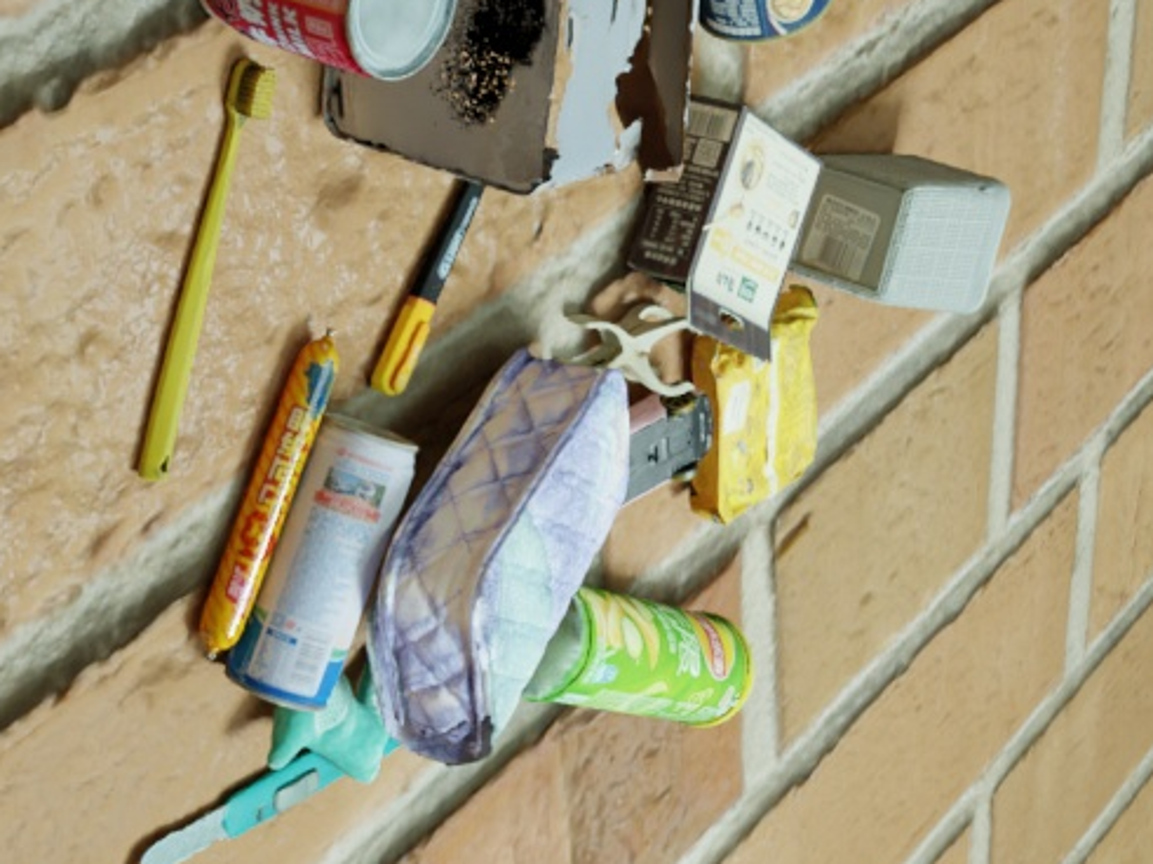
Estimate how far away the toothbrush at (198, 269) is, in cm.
93.4
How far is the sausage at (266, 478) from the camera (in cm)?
100.7
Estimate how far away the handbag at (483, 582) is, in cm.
108.8
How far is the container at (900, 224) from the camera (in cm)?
135.3
